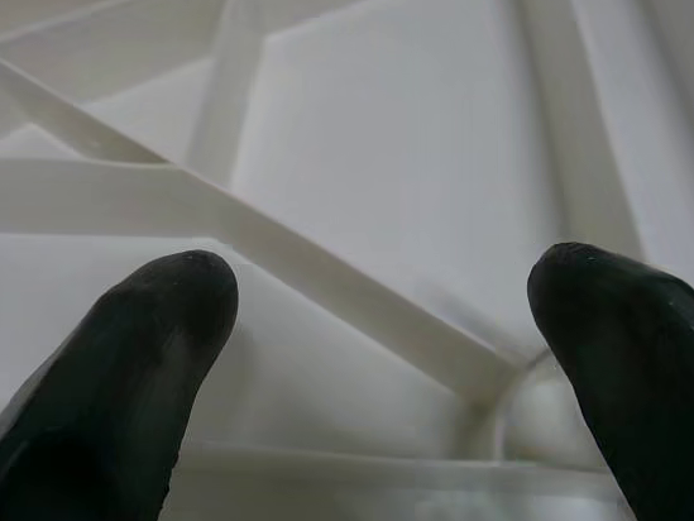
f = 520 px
1. How far is it from the spot at (690, 354) over to the ribbed underside at (411, 168)? Round it.
about 10 centimeters
2. Distance of the ribbed underside at (411, 168) from the lens? Round it.
about 15 centimeters
3. Not the pixel distance, the real one: how far is the spot at (650, 315) from the spot at (263, 143)? Round it.
about 12 centimeters
4. What is the distance between the camera and the spot at (221, 278)? Round it.
about 10 centimeters
5. How much further away from here is the spot at (544, 267) than the spot at (690, 354)? Round it.
about 3 centimeters
6. Of the spot at (650, 315) and the spot at (604, 116), which is a longer way from the camera?
the spot at (604, 116)
7. how far is the spot at (365, 214) from the spot at (544, 267) in real life
Round it.
about 6 centimeters
8. Is the gap between the camera and the spot at (365, 214) smaller than 30 centimeters? Yes or no?
yes
